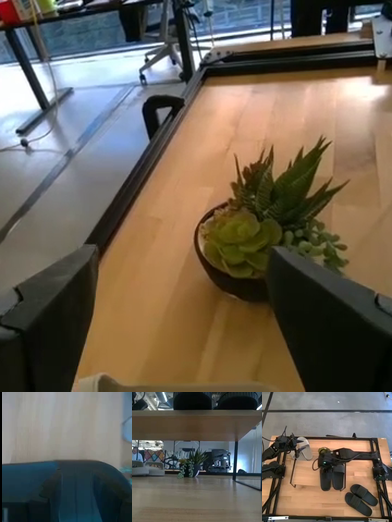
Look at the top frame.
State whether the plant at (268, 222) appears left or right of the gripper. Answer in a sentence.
The side of the gripper that the plant at (268, 222) is on is the right.
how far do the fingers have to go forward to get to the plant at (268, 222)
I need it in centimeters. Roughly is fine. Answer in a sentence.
The axial distance from the jaws to the plant at (268, 222) is 18cm.
